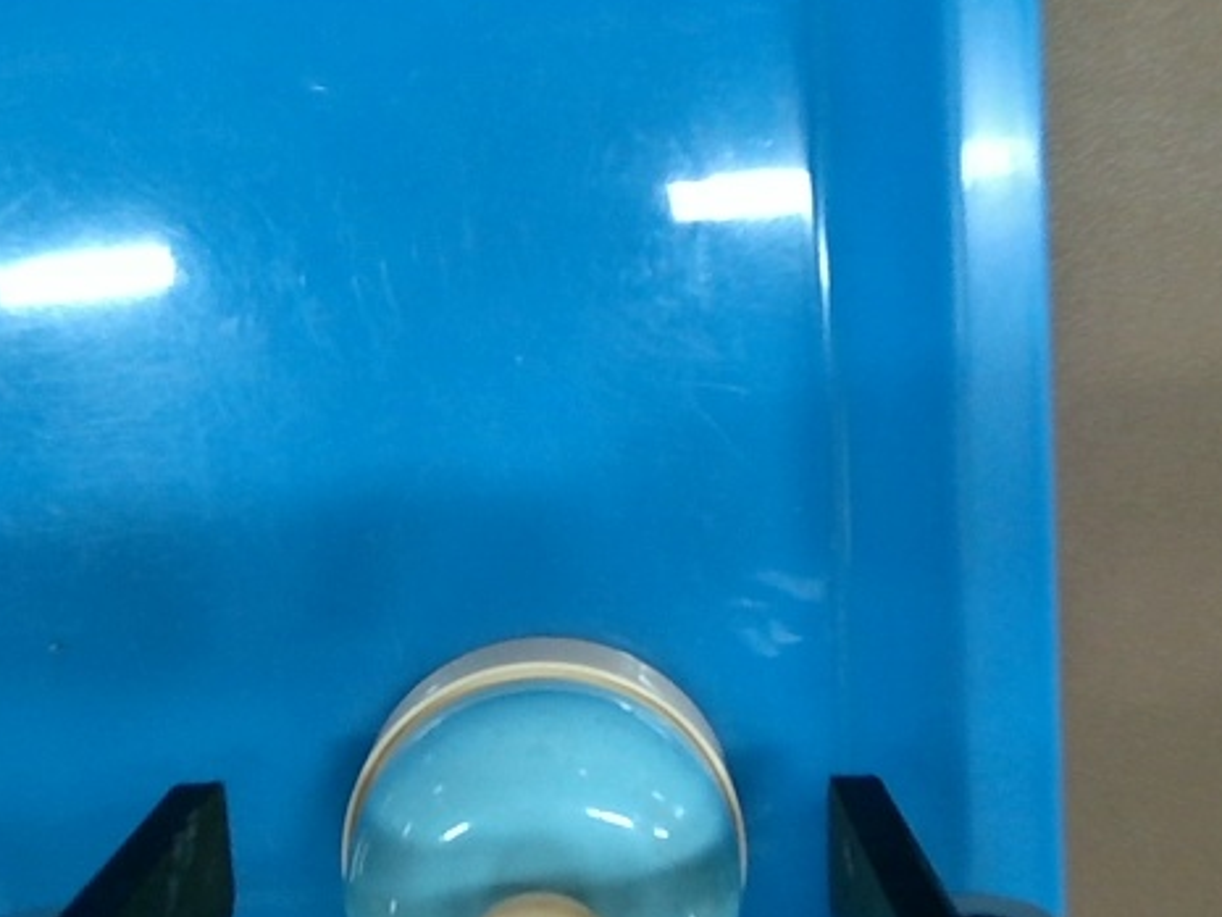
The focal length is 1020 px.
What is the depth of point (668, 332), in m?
0.167
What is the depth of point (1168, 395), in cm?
17.3
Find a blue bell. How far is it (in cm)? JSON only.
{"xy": [545, 871], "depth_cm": 13.7}
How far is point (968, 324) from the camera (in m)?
0.140
